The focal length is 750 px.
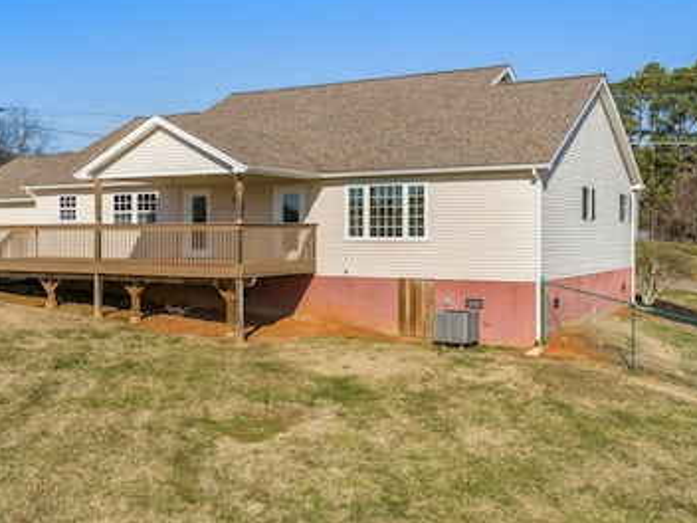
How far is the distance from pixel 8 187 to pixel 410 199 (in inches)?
621

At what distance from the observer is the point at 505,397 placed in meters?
13.9

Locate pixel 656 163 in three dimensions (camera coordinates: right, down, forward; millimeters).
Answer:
(24932, -8106, 65328)

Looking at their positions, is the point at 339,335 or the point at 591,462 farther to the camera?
the point at 339,335

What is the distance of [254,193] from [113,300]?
5.38m

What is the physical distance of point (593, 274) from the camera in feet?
72.7

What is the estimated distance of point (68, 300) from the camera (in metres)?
21.8

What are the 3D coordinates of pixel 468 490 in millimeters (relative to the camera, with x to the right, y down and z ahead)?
(1490, 2907, 9939)

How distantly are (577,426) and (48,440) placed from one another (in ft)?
26.9

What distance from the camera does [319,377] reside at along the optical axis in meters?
14.9

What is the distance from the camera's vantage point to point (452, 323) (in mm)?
17388

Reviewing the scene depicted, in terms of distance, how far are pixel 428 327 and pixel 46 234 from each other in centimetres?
1138

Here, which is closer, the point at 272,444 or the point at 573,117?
the point at 272,444

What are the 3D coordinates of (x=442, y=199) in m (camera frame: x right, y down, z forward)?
(2.23, -1.52, 18.59)

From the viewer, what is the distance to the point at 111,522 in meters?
8.32

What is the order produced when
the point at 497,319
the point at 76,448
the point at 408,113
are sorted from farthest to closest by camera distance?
1. the point at 408,113
2. the point at 497,319
3. the point at 76,448

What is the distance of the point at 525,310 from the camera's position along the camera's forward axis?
17.9m

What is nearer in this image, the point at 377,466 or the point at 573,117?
the point at 377,466

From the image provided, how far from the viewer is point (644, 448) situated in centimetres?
1187

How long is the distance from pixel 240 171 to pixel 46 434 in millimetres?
8412

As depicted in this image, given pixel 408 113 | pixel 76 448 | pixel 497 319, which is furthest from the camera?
pixel 408 113

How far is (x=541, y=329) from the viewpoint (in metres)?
17.9

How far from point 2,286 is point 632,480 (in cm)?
1948
